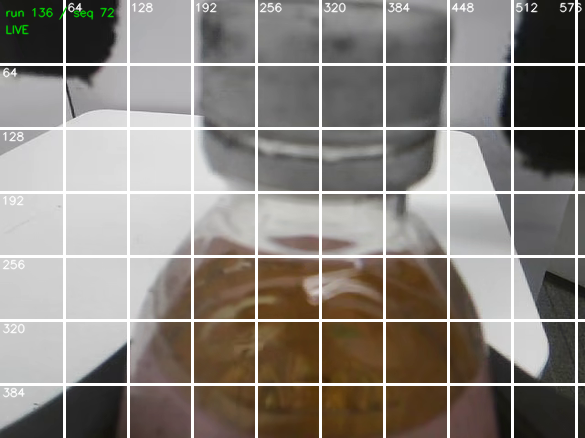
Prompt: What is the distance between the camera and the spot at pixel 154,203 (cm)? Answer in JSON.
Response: {"answer_cm": 42.5}

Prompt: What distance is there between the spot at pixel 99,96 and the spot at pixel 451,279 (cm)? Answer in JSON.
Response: {"answer_cm": 56.3}

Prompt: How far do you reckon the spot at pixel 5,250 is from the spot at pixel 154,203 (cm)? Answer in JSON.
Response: {"answer_cm": 12.3}

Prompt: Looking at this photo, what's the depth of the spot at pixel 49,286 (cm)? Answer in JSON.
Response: {"answer_cm": 32.5}

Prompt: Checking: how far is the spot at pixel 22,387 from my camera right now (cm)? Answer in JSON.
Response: {"answer_cm": 25.1}

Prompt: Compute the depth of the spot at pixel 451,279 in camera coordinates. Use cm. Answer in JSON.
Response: {"answer_cm": 32.9}

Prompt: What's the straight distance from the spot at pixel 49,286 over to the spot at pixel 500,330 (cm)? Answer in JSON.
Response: {"answer_cm": 30.7}

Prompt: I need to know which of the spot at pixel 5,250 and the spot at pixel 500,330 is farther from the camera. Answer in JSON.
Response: {"answer": "spot at pixel 5,250"}

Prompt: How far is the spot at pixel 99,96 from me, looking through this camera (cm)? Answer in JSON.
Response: {"answer_cm": 66.4}

